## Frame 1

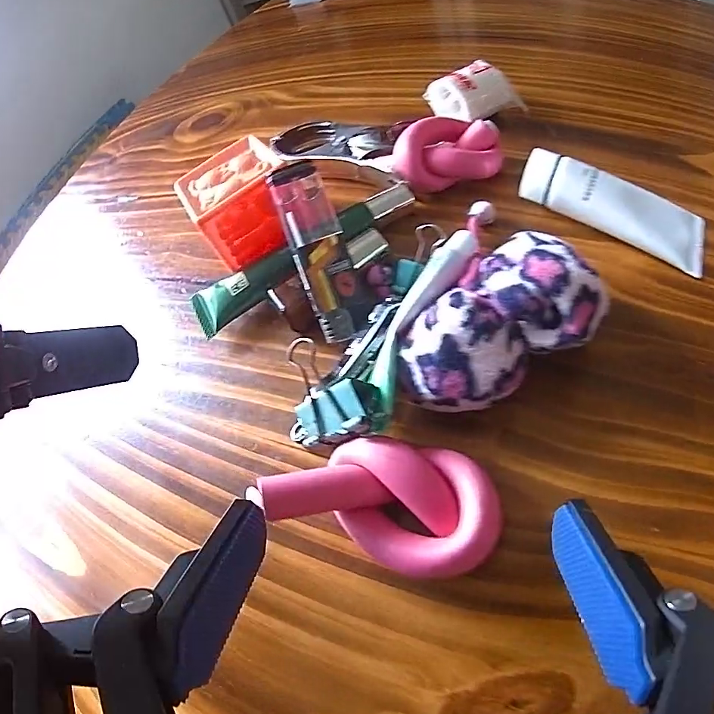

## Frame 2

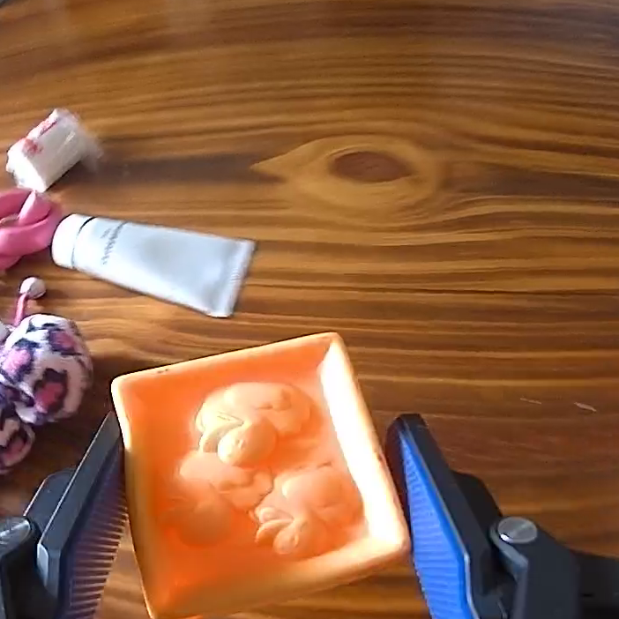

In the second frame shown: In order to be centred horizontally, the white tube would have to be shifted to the right.
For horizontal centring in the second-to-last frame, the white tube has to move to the left.
